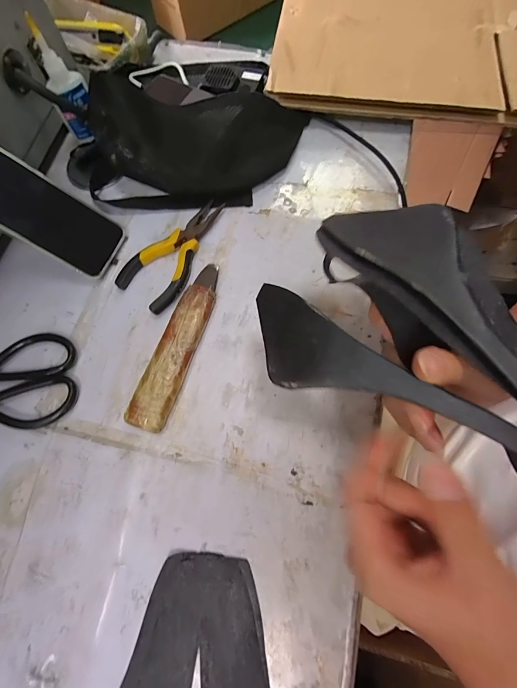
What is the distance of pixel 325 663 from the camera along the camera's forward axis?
0.271 metres

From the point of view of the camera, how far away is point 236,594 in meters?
0.281

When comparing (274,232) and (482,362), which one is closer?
(482,362)

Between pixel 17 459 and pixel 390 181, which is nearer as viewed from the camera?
pixel 17 459

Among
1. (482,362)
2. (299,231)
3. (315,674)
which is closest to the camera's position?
(482,362)

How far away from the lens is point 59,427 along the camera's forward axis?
33.2 cm

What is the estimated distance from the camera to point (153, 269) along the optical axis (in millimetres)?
388

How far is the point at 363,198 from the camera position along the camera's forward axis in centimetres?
41.4

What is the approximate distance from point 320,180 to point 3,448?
47.2cm

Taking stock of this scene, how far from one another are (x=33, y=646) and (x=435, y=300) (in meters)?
0.423

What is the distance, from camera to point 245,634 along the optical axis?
0.273 meters

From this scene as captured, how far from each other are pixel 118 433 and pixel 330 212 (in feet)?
1.151

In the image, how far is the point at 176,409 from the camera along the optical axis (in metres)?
0.333

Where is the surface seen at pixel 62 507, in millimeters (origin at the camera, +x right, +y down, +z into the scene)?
(-186, 155, 307)

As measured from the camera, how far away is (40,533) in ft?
0.980

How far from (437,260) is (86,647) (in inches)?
16.22

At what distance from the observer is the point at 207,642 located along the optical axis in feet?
0.892

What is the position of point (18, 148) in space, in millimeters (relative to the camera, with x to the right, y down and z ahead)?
(-282, -230, 376)

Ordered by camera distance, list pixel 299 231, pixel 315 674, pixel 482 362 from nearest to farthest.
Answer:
pixel 482 362, pixel 315 674, pixel 299 231

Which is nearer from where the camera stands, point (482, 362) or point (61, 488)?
point (482, 362)

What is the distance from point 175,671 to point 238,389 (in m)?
0.234

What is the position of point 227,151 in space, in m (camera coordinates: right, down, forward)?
(-0.040, -0.241, 0.409)

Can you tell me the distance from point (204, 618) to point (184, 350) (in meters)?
0.232
